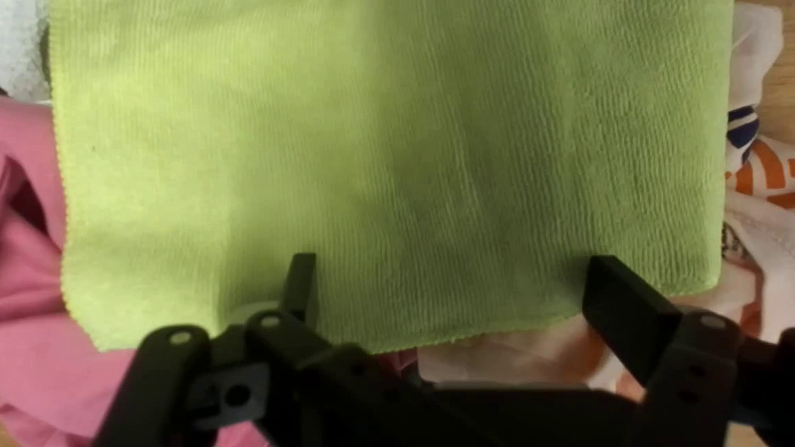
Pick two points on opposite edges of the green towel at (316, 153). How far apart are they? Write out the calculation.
Physical span ≈ 21.8 cm
Endpoints: (58, 153), (724, 153)
Span in pixels = 724 − 58 = 666 px
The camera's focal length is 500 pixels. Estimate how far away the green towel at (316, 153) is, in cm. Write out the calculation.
Depth = focal length × physical span / span in pixels = 500 × 21.8 / 666 = 16.4 cm
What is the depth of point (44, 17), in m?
0.182
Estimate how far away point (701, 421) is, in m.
0.078
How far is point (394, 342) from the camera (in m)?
0.162
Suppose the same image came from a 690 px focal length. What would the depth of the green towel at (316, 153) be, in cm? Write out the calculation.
Depth = focal length × physical span / span in pixels = 690 × 21.8 / 666 = 22.6 cm
